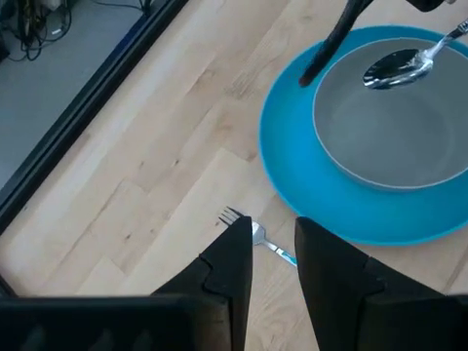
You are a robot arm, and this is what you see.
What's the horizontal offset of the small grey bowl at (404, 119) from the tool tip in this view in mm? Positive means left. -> -159
